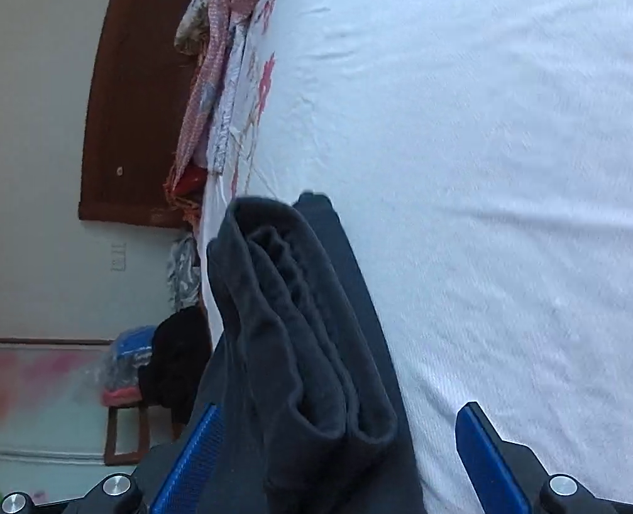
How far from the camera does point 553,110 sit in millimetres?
103

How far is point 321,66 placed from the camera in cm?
30.5

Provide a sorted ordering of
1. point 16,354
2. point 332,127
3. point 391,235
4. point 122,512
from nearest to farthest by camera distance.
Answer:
point 122,512
point 391,235
point 332,127
point 16,354

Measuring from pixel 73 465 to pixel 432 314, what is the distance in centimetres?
175.6

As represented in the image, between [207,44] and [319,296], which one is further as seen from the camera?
[207,44]

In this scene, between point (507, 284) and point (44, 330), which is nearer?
point (507, 284)

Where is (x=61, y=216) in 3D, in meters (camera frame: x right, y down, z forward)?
(-1.362, -0.263, 1.762)

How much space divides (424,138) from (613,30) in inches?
3.87

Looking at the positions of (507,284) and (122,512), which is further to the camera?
(507,284)

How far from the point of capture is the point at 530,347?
0.351ft

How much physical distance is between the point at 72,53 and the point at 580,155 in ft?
7.154

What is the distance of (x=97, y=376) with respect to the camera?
1250 mm

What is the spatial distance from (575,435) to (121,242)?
2.160m

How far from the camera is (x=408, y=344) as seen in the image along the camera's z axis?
0.549 feet

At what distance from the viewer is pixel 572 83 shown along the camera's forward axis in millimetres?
95

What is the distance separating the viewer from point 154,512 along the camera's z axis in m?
0.063

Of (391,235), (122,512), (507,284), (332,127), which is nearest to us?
(122,512)

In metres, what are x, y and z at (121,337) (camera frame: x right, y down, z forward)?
(-0.777, 0.294, 1.377)

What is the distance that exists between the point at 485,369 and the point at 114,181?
2.006 meters

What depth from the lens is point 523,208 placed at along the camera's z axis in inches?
4.46

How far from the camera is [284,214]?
0.729 feet

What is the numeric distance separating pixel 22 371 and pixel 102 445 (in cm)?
77.0

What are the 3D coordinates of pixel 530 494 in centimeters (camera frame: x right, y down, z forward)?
(4.6, 5.0, 6.2)
